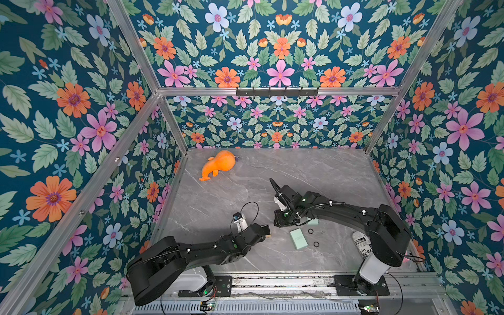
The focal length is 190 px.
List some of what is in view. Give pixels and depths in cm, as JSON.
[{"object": "orange plush toy", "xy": [225, 160], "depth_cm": 108.3}]
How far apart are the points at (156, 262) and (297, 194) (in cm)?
45.9
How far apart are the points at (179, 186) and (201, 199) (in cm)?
16.2
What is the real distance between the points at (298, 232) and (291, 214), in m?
0.207
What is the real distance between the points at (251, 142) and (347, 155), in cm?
61.1
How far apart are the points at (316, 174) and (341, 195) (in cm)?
17.4
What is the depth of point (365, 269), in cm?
61.4
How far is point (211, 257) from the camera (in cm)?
53.5
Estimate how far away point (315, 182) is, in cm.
108.2
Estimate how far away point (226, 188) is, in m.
1.051
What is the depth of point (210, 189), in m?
1.046
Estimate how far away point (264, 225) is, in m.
0.887
